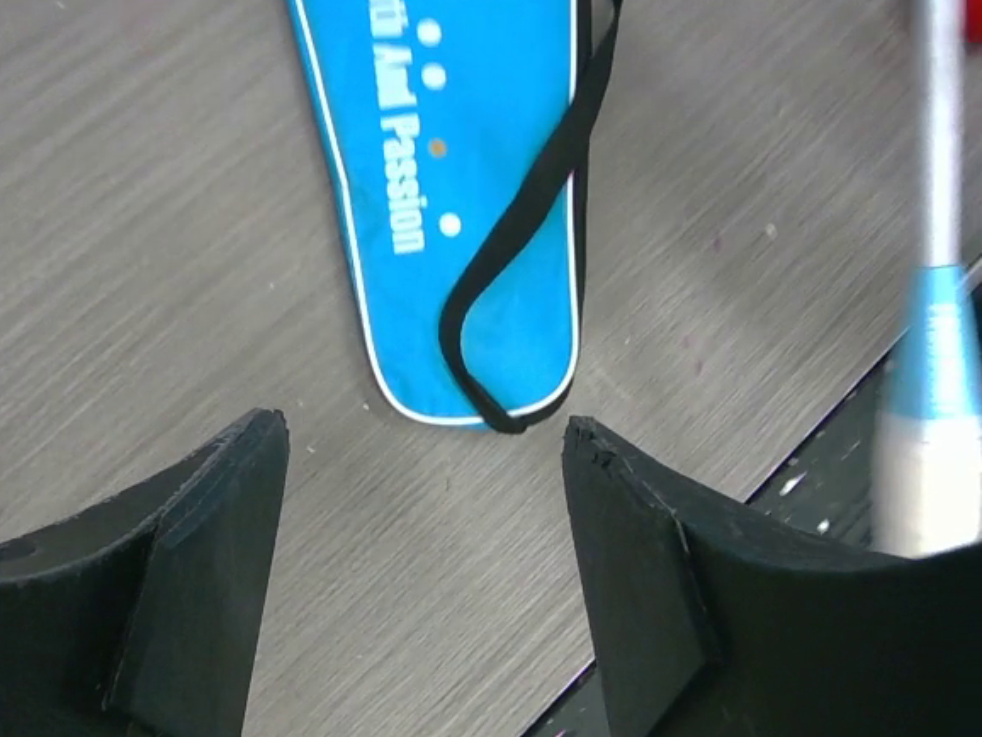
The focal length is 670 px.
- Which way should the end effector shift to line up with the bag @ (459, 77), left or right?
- From what I can see, right.
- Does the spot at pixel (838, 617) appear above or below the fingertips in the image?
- In the image, the spot at pixel (838, 617) is below the fingertips.
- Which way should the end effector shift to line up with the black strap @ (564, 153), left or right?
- From what I can see, right.
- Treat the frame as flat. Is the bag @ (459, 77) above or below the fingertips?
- In the frame, the bag @ (459, 77) is above the fingertips.
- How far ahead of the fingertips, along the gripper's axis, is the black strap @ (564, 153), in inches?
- 7.9 inches or so.
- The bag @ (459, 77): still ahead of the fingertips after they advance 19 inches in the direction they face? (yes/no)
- No.
